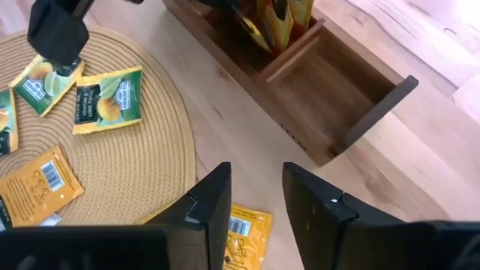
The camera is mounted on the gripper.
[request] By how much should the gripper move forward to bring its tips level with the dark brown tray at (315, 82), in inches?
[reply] 5.2 in
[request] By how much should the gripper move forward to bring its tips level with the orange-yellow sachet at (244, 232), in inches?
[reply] 2.6 in
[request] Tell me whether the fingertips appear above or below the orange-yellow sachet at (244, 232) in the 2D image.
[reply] Above
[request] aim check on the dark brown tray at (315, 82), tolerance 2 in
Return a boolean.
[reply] False
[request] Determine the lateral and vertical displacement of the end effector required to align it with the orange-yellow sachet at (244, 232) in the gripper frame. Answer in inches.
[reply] 0.3 in left / 3.6 in down
